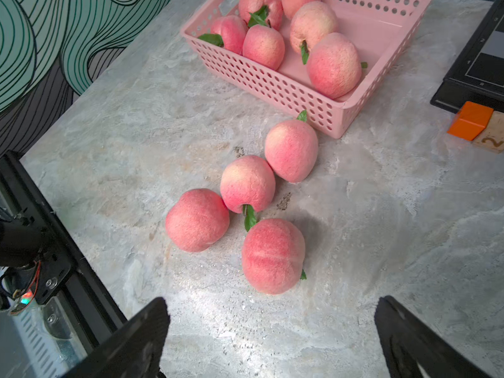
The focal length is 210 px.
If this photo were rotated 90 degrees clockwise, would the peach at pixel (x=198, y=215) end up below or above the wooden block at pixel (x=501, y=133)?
Above.
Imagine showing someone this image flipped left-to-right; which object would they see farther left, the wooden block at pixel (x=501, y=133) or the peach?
The wooden block.
